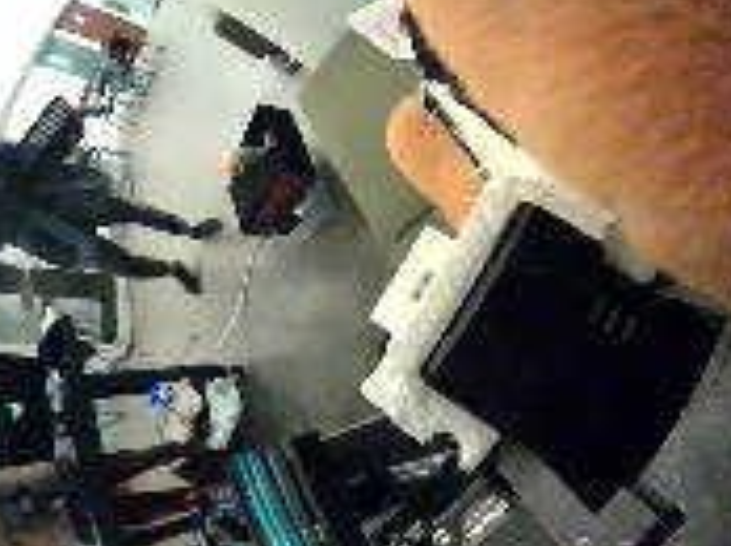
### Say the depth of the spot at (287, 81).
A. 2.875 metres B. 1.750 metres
B. 1.750 metres

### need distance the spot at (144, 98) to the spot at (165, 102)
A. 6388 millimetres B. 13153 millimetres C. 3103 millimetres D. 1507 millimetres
D. 1507 millimetres

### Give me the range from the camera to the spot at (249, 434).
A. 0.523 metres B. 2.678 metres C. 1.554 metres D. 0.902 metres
C. 1.554 metres

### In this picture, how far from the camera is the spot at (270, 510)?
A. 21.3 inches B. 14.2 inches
B. 14.2 inches

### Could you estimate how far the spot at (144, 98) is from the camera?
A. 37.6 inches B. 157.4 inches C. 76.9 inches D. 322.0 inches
B. 157.4 inches

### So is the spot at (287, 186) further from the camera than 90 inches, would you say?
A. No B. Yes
A. No

